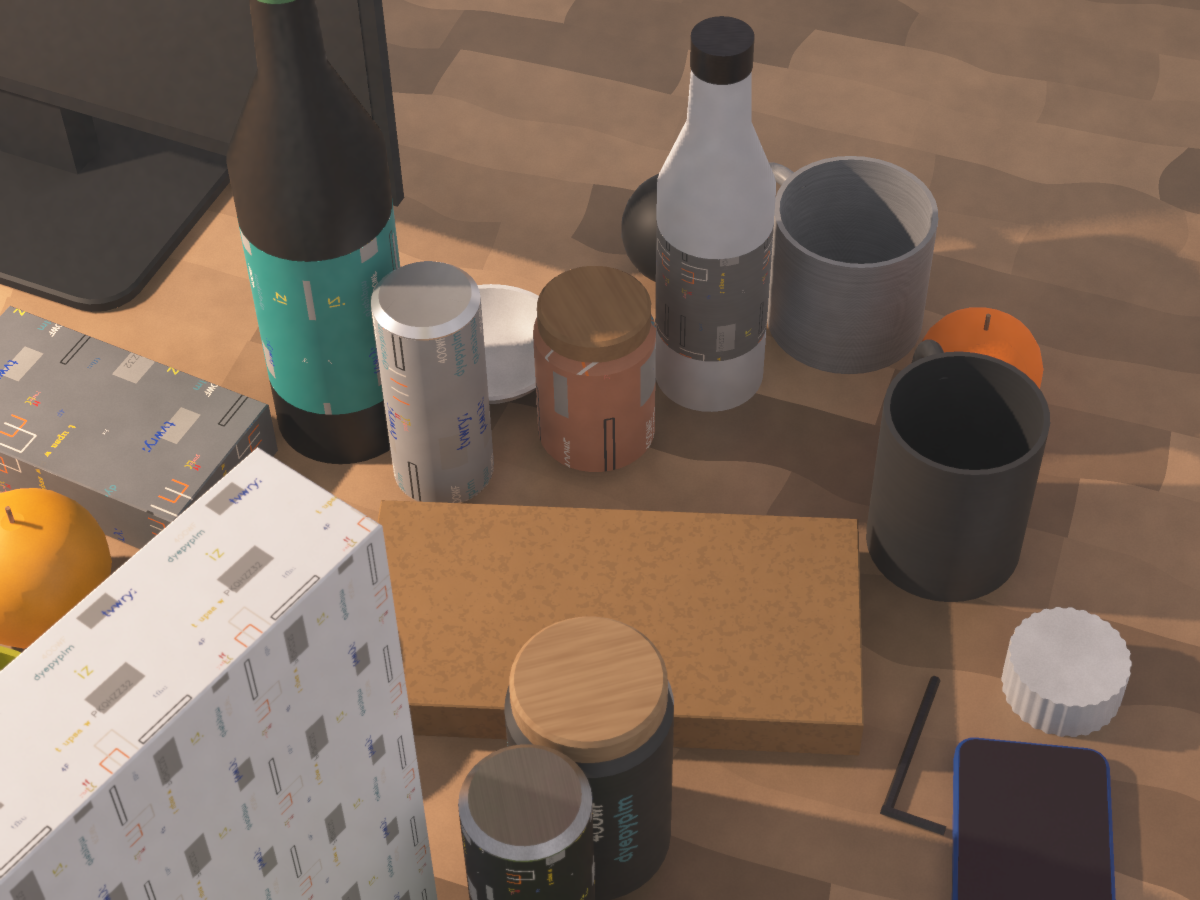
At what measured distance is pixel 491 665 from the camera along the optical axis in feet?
3.231

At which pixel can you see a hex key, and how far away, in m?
(906, 762), 0.974 m

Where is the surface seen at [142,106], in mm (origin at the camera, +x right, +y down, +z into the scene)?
(-256, -192, 1155)

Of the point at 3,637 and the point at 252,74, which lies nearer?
the point at 3,637

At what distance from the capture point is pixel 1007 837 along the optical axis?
94.3cm

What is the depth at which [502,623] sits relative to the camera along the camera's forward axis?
1001 millimetres

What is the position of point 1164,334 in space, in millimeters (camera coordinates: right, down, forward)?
(316, -65, 1159)

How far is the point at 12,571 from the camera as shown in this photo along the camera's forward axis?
0.977 meters

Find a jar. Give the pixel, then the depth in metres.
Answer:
(607, 732), 0.838 metres

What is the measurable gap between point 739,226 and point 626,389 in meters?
0.100

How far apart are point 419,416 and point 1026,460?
29.6 cm

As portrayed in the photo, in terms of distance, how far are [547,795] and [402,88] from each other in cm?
62.1

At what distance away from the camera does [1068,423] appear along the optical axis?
111.6cm

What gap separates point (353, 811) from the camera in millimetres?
771

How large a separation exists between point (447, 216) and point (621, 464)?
0.742 feet

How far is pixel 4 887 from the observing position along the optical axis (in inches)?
23.73

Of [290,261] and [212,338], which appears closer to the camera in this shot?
[290,261]

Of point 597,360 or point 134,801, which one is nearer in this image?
point 134,801

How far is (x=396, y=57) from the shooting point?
52.23 inches
